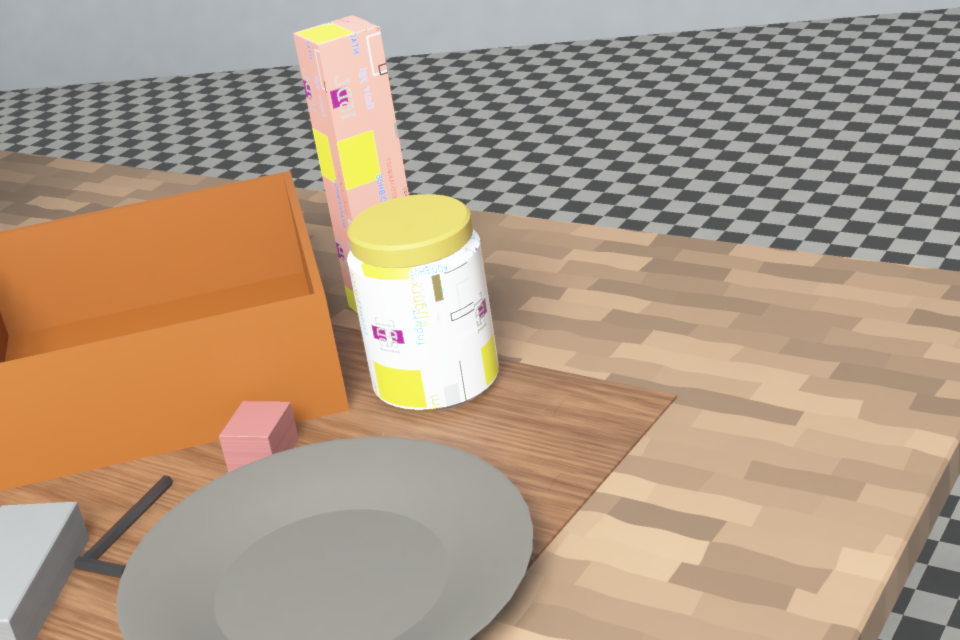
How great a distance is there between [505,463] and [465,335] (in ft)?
0.280

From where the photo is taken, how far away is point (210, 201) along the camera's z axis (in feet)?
3.426

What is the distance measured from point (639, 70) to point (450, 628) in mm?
2794

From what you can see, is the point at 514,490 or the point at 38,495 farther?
the point at 38,495

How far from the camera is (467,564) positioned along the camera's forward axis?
0.743m

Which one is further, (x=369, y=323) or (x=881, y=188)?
(x=881, y=188)

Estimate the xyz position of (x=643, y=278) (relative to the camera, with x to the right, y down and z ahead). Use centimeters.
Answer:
(11.4, -2.9, 101.2)

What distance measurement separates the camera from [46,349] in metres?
1.030

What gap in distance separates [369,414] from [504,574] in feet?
0.693

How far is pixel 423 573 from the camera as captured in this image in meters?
0.748

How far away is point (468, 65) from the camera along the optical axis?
356.0cm

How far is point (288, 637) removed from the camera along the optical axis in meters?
0.718

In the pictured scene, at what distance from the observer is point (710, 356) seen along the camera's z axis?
0.909m

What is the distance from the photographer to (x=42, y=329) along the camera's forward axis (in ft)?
3.475

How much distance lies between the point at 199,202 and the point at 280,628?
411 mm

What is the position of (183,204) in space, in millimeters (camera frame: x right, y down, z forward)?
(-213, -83, 1041)

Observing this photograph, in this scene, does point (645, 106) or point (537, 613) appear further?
point (645, 106)
